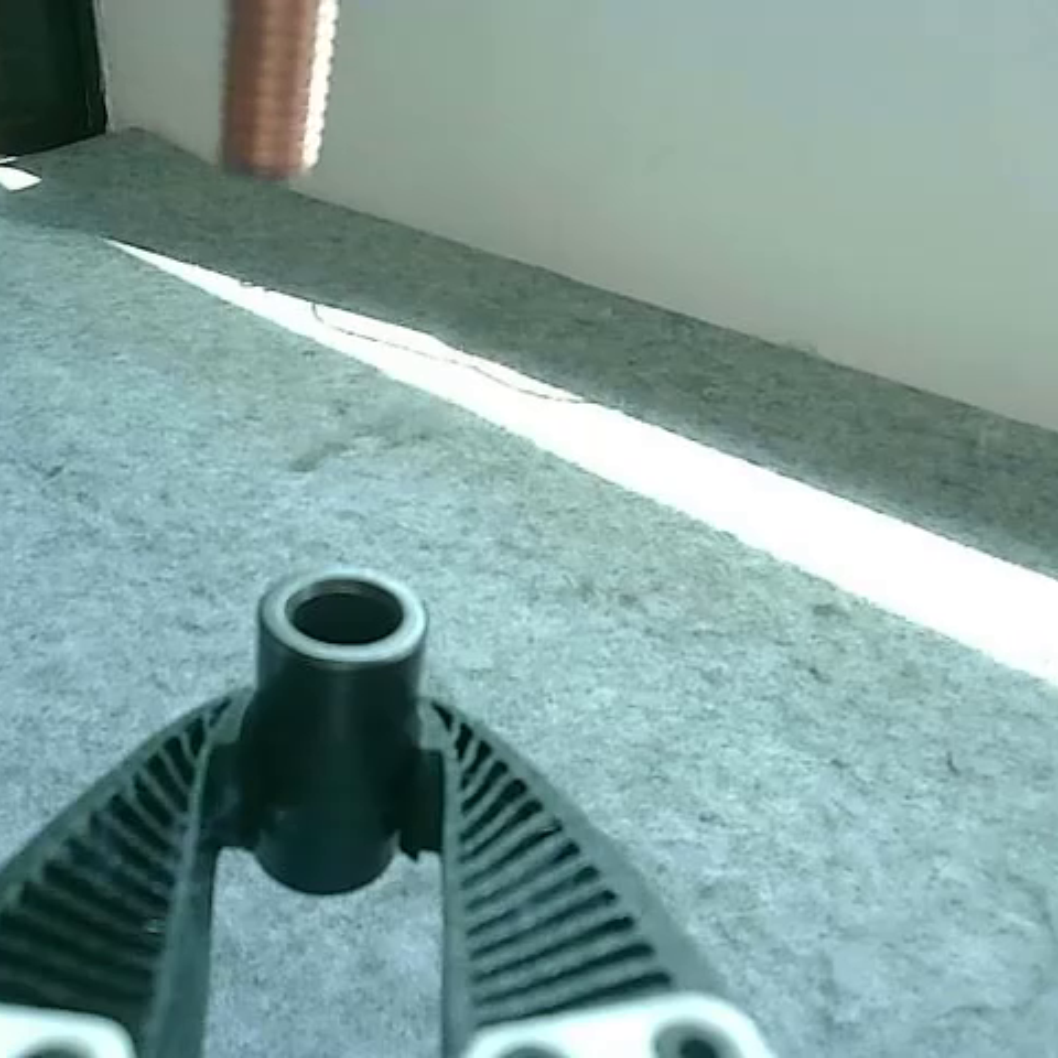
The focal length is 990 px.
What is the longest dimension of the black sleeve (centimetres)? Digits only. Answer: 3.9
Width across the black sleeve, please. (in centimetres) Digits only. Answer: 2.1
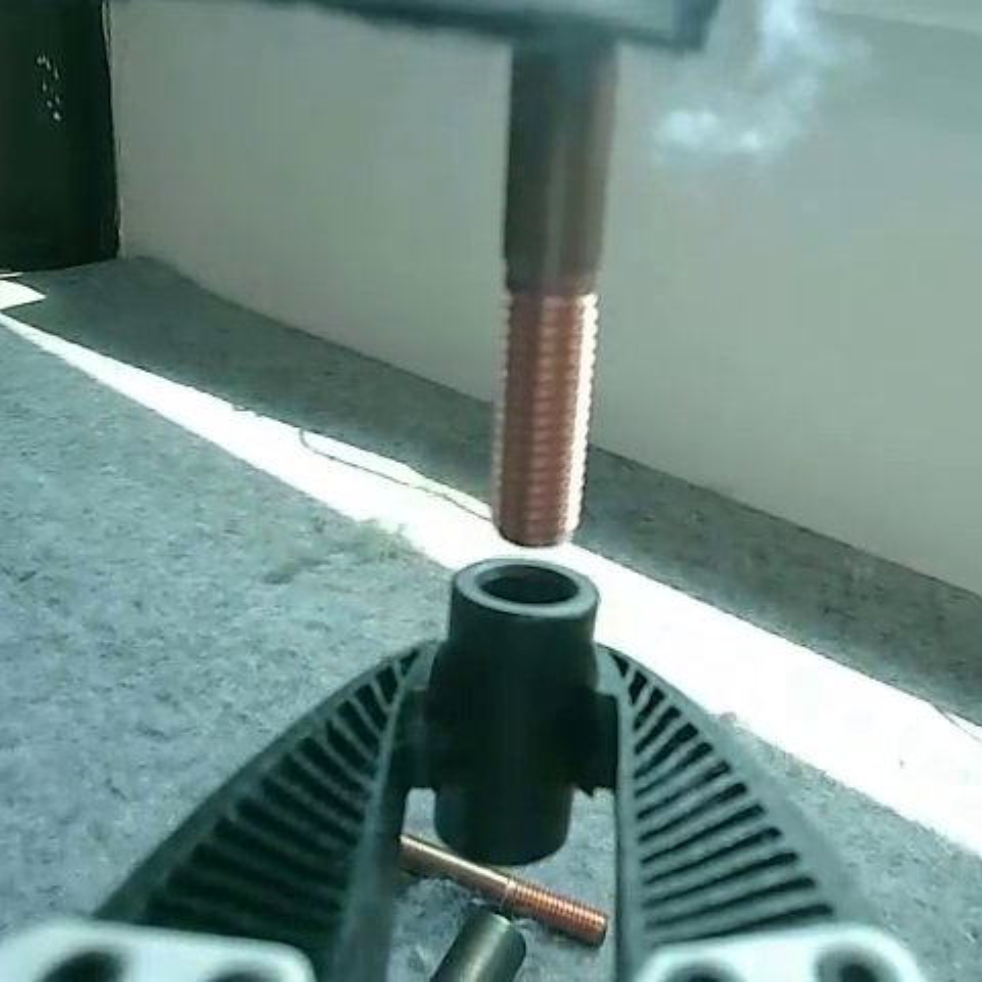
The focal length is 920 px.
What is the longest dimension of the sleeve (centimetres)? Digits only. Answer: 4.0
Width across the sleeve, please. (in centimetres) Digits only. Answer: 2.2
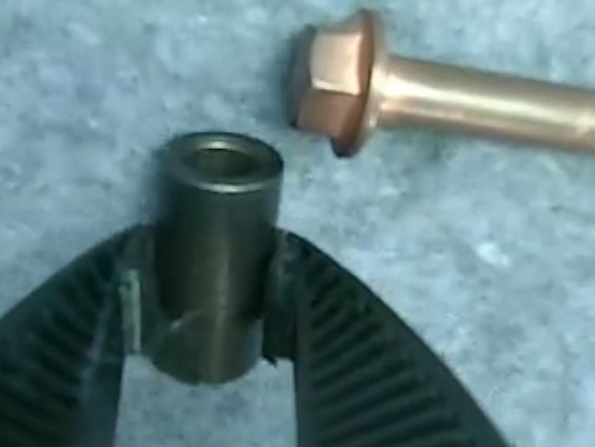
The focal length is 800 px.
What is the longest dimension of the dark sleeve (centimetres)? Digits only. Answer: 3.6
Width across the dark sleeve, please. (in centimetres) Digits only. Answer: 1.6
